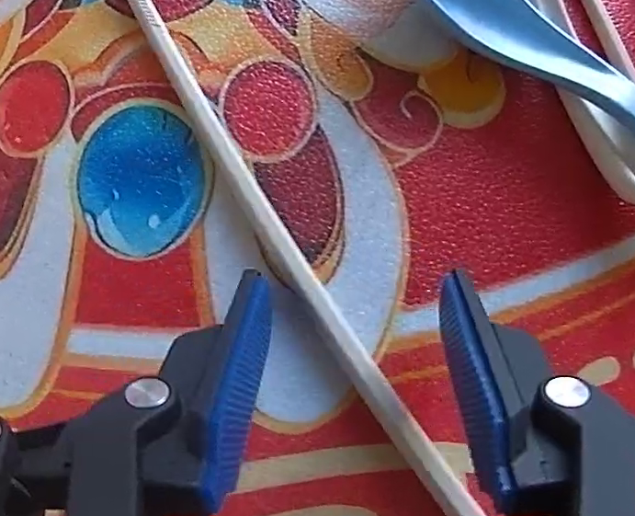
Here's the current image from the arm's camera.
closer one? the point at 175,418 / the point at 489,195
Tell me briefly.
Closer: the point at 175,418
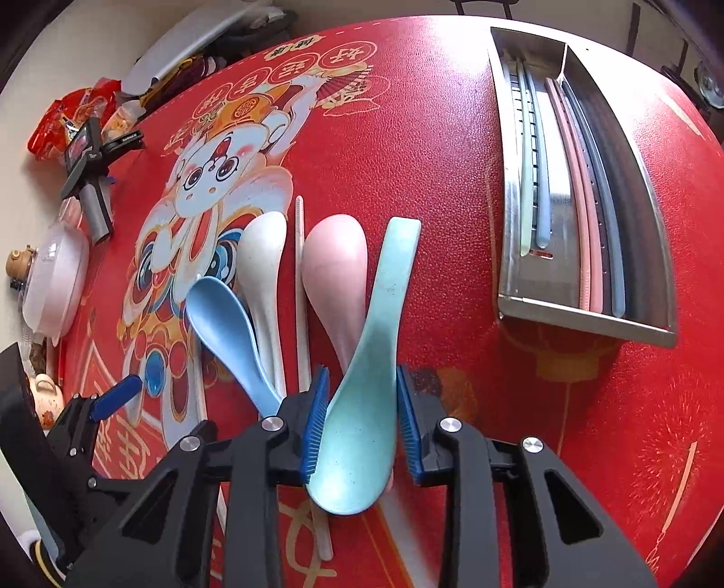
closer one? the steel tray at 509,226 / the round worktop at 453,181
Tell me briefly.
Closer: the steel tray
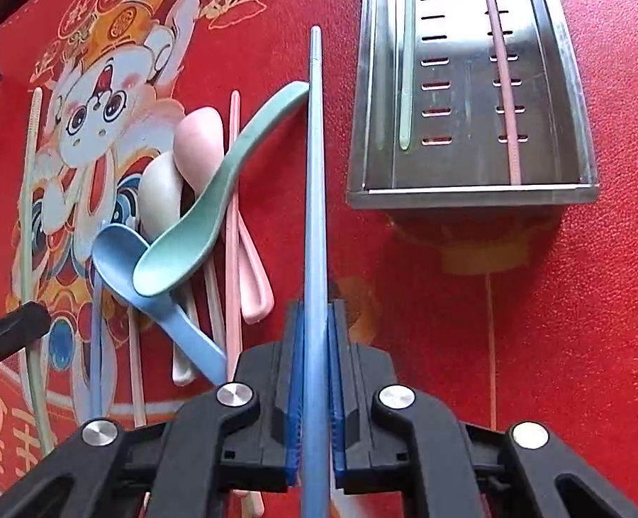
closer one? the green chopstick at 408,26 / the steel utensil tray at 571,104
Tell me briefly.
Closer: the steel utensil tray
